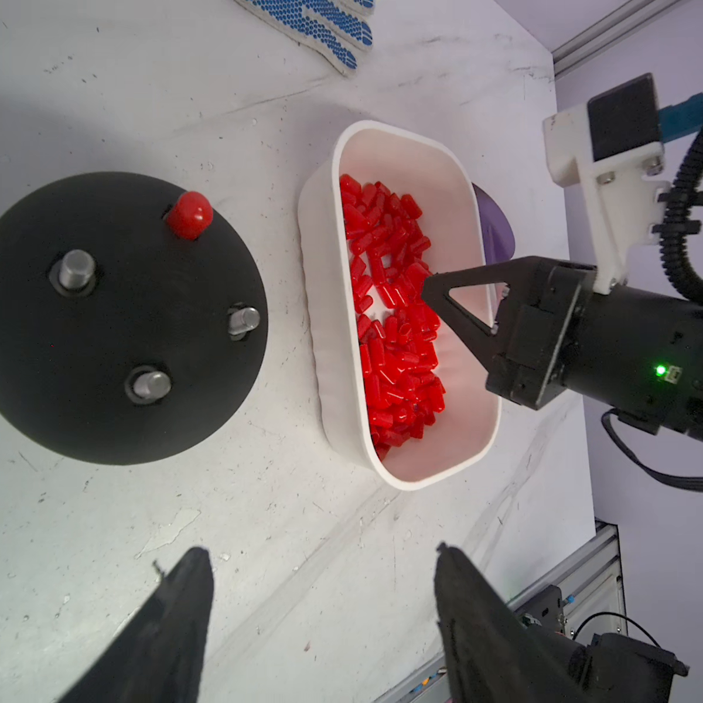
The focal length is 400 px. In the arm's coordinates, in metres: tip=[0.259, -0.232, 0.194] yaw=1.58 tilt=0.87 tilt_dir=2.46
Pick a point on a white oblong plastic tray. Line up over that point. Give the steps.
White oblong plastic tray: at (381, 152)
Spot straight below the gripper: (151, 479)
Error right in the image ≈ 0.142 m
Error up in the image ≈ 0.228 m
Image right, in the arm's axes = (cos(yaw), sin(yaw)) = (cos(1.58), sin(1.58)) = (-0.009, 1.000)
Image up, in the arm's axes = (-sin(yaw), cos(yaw)) = (-1.000, -0.009)
Move = error right × image right + error up × image up = 0.142 × (-0.009, 1.000) + 0.228 × (-1.000, -0.009) = (-0.229, 0.140) m
New position = tip + move = (0.259, -0.232) + (-0.229, 0.140) = (0.030, -0.092) m
Length of the move = √((-0.229)² + 0.140²) = 0.268 m
Lined up to begin with (within 0.02 m)? 0.268 ≥ 0.02, so no
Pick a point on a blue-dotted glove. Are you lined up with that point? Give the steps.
Blue-dotted glove: at (322, 25)
Spot straight below the gripper: (151, 479)
Error right in the image ≈ 0.107 m
Error up in the image ≈ 0.341 m
Image right, in the arm's axes = (cos(yaw), sin(yaw)) = (cos(1.58), sin(1.58)) = (-0.009, 1.000)
Image up, in the arm's axes = (-sin(yaw), cos(yaw)) = (-1.000, -0.009)
Move = error right × image right + error up × image up = 0.107 × (-0.009, 1.000) + 0.341 × (-1.000, -0.009) = (-0.342, 0.104) m
New position = tip + move = (0.259, -0.232) + (-0.342, 0.104) = (-0.083, -0.128) m
Length of the move = √((-0.342)² + 0.104²) = 0.357 m
Lined up (within 0.02 m)? 0.357 ≥ 0.02, so no
